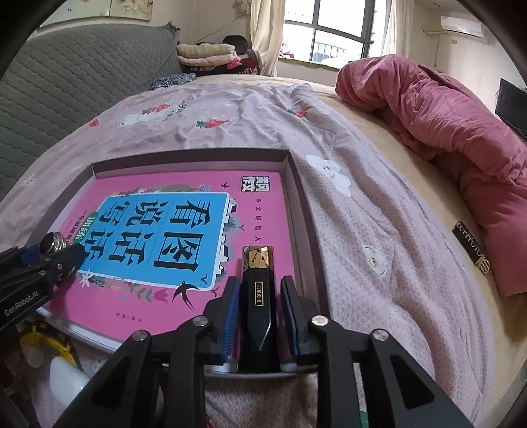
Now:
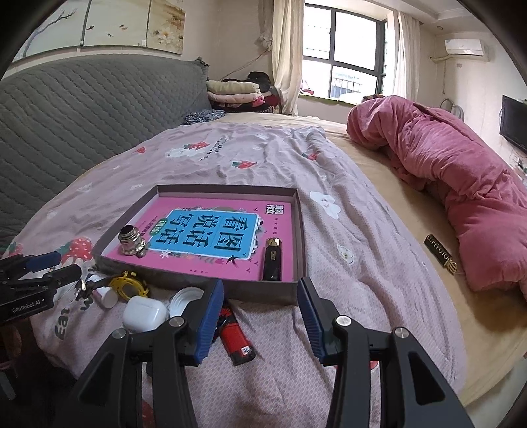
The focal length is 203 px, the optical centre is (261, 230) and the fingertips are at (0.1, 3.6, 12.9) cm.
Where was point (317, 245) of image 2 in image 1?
[332, 249]
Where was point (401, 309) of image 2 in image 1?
[448, 344]
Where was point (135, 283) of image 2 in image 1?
[50, 340]
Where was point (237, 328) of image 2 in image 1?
out of view
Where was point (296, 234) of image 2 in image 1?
[295, 229]
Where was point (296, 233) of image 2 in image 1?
[294, 227]
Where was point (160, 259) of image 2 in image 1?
[79, 290]
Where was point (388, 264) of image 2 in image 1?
[429, 271]
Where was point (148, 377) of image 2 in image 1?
out of view
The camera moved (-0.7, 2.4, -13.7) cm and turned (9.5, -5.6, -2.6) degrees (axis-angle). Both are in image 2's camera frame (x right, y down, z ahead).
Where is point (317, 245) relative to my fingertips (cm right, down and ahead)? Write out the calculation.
Same point in image 1: (332, 249)
Lens distortion: small
Without the rotation = (332, 249) rotated by (-9.5, 5.6, 2.6) degrees = (356, 289)
Parallax in y = 289 − 245 = 44 px
Pixels from centre = 289 − 230 = 59 px
Depth = (focal length × move down − pixels from centre × move ahead) ÷ parallax = (203 × 2.4 − 59 × (-13.7)) ÷ 44 = (487.2 − (-808.3)) ÷ 44 = 1295.5 ÷ 44 = 29.4 cm
Right of the camera = (x − centre x) × depth ÷ focal length = (317 − 261) × 29.4 ÷ 203 = 8.1 cm
Down from the camera = (y − centre y) × depth ÷ focal length = (245 − 230) × 29.4 ÷ 203 = 2.2 cm
From the fingertips = (right, down, depth) − fingertips = (8.1, 2.2, 29.4) − (0.1, 3.6, 12.9) = (8.0, -1.4, 16.5) cm
Would the fingertips close on that exact spot? no
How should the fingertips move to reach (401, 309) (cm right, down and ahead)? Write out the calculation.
Same point in image 1: (448, 344)
Lens distortion: too large to triangulate
Estimated depth ≈ 19.5 cm
Right of the camera ≈ 17.5 cm
Down from the camera ≈ 10.0 cm
From the fingertips = (right, down, depth) − fingertips = (17.5, 10.0, 19.5) − (0.1, 3.6, 12.9) = (17.4, 6.4, 6.6) cm
Would the fingertips close on that exact spot? no
